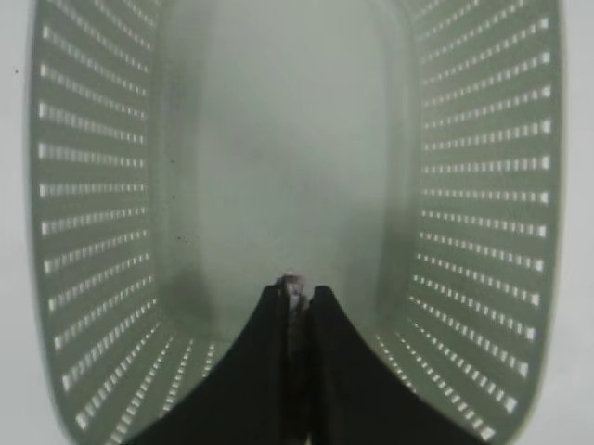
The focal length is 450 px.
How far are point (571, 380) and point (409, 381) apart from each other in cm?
12.9

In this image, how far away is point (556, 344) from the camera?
0.247 metres

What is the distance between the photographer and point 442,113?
0.204 metres

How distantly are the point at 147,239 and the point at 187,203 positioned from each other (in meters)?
0.024

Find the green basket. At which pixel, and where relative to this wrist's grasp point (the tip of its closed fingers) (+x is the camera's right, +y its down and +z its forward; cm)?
(93, 185), offset (-7.1, -3.2, 3.9)

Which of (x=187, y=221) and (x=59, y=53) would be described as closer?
(x=59, y=53)

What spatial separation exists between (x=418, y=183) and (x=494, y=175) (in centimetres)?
4.4

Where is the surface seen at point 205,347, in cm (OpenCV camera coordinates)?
(-4.2, 6.4, 20.4)

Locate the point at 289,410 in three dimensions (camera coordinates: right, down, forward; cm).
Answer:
(-0.2, 4.5, 10.1)

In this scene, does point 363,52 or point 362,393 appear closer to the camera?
point 362,393

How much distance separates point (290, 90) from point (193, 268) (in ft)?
0.317

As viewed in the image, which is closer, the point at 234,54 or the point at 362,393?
the point at 362,393

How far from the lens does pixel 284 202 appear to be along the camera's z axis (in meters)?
0.220

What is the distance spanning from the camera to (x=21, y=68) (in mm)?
208

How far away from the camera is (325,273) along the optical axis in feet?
0.734

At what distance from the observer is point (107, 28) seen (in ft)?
0.539

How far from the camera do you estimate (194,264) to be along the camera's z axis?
0.705ft

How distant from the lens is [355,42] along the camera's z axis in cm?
22.2
